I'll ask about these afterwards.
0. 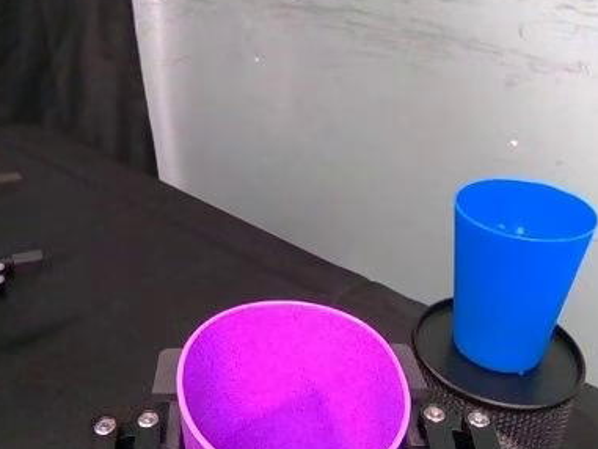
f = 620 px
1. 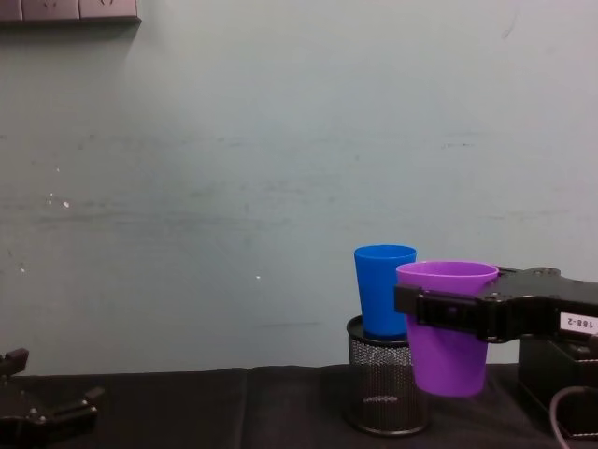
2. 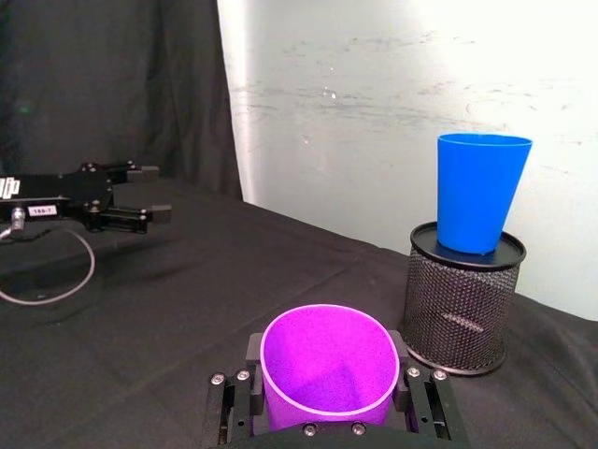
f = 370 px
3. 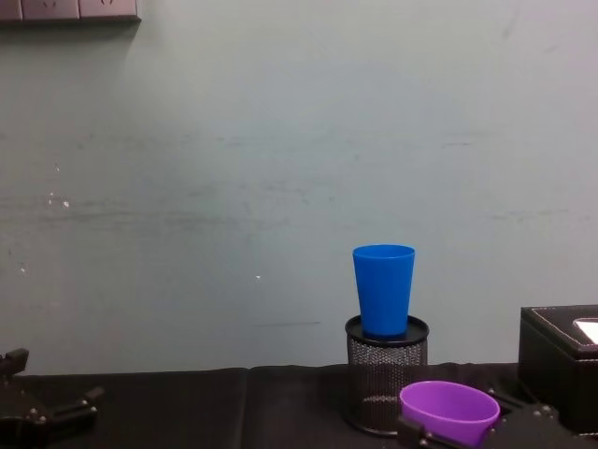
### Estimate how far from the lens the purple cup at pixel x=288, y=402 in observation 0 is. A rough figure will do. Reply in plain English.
I'd say 18 cm.

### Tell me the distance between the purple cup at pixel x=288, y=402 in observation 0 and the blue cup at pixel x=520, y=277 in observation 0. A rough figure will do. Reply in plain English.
Around 15 cm, point to point.

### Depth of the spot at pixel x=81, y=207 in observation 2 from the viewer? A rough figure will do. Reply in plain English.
It's roughly 34 cm from the lens.

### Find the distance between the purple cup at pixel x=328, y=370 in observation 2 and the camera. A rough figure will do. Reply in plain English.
It's 17 cm away.

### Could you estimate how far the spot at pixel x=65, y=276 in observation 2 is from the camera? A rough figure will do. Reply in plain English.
Roughly 43 cm from the viewpoint.

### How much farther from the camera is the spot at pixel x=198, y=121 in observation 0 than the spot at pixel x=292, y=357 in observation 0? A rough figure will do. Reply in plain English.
The spot at pixel x=198, y=121 in observation 0 sits 91 cm further back.

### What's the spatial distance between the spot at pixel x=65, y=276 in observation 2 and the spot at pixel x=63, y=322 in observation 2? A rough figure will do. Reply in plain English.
10 cm

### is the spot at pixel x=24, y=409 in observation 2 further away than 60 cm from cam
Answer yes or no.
no

